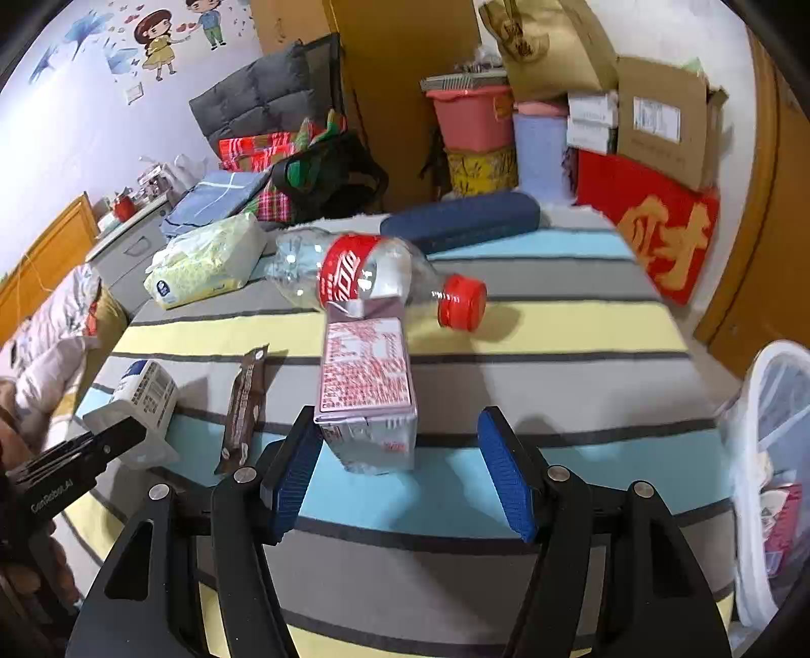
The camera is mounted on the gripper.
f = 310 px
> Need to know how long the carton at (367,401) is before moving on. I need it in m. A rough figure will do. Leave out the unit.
0.08
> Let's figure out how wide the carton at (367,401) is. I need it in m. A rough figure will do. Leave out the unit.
0.03
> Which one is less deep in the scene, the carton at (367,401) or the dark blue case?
carton
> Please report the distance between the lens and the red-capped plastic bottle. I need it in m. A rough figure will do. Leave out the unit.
0.19
